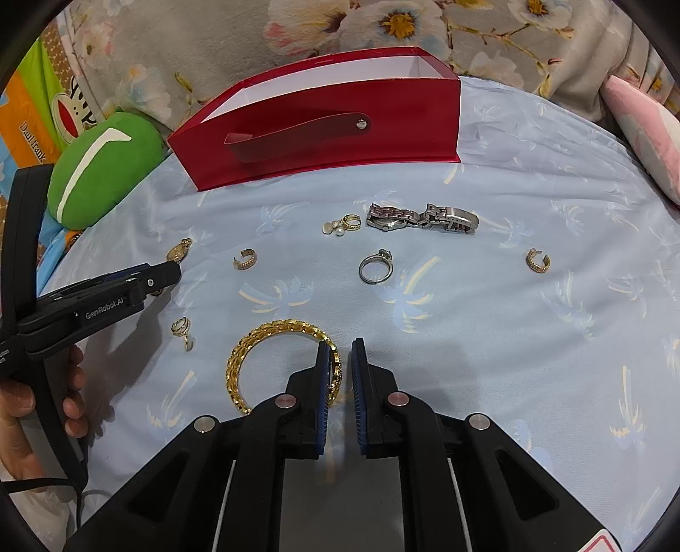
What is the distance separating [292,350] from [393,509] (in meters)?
0.09

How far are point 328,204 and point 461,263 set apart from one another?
0.12 meters

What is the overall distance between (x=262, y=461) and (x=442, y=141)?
27.8cm

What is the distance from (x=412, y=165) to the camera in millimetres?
231

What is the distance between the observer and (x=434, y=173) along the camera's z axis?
0.22 m

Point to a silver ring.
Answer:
[374, 267]

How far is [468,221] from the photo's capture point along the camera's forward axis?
0.531 ft

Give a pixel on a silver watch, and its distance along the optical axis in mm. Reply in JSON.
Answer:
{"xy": [420, 218], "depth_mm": 180}

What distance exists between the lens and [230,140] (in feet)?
0.70

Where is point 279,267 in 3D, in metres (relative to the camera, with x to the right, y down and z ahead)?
(-0.043, -0.012, 0.177)

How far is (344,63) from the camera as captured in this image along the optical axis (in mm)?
327

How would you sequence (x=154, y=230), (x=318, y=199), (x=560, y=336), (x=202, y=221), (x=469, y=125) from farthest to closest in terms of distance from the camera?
(x=469, y=125), (x=154, y=230), (x=202, y=221), (x=318, y=199), (x=560, y=336)

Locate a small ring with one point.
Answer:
[182, 328]

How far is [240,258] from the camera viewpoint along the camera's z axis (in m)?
0.19

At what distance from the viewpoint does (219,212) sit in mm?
244

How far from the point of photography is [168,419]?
115 mm

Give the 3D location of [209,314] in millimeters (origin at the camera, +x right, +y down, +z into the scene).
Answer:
(-88, 19, 161)

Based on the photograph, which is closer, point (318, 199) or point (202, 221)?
point (318, 199)

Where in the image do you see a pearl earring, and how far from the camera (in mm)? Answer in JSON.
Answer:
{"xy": [340, 224], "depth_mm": 193}

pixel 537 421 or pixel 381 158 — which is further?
pixel 381 158

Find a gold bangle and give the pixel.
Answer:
(254,352)

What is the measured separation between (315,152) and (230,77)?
421 mm
